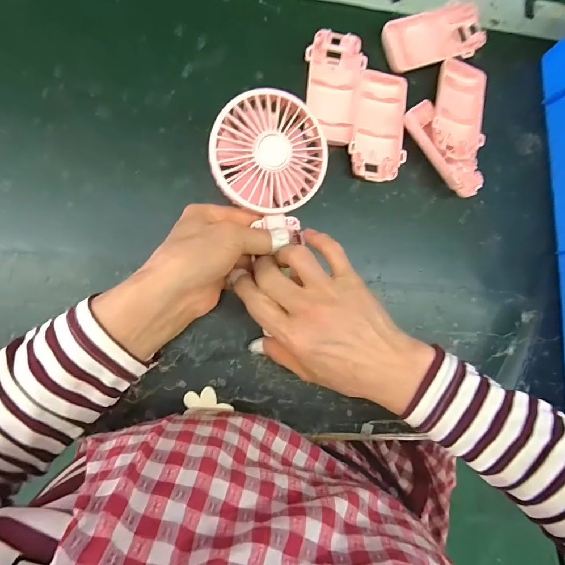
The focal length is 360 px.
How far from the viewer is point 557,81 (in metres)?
0.34

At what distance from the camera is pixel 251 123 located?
260 mm

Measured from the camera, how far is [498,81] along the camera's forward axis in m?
0.36

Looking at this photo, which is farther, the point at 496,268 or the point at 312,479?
the point at 496,268

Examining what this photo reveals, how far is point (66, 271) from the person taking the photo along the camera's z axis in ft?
0.96

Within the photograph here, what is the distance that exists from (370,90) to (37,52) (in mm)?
279

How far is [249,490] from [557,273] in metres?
0.35

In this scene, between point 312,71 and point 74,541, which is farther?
point 312,71

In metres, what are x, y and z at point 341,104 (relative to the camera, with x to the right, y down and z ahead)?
(0.052, -0.159, 0.322)

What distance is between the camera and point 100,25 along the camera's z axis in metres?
0.30

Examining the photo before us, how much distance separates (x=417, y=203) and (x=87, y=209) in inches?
11.47

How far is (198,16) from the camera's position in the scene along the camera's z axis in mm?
312

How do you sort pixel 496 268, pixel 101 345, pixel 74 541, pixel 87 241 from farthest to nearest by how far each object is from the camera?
pixel 496 268 > pixel 87 241 > pixel 101 345 > pixel 74 541

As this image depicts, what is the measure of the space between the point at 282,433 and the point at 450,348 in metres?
0.19

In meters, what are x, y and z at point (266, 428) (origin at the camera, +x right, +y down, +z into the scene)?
(-0.011, 0.101, 0.251)

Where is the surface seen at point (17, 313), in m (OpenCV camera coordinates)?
(-0.211, 0.025, 0.288)

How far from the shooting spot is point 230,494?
19.1 cm

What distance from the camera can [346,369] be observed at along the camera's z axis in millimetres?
248

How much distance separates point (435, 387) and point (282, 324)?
0.11 meters

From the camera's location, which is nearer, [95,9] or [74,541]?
[74,541]

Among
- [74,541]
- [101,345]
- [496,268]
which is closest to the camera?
[74,541]

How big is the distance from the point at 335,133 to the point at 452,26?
0.536 feet

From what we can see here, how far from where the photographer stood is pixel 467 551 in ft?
3.89
